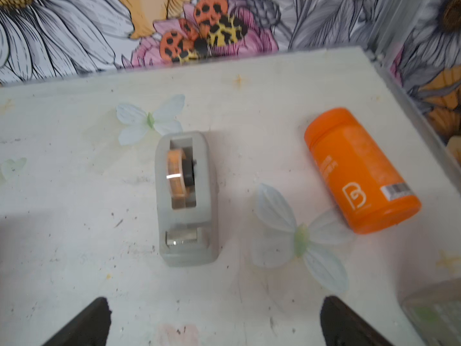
offset to the orange bottle at (361, 172), gripper frame (mm; positive means right and down and forward): (125, -15, 105)
the grey tape dispenser at (185, 198) distance (gripper tips) (mm): 115
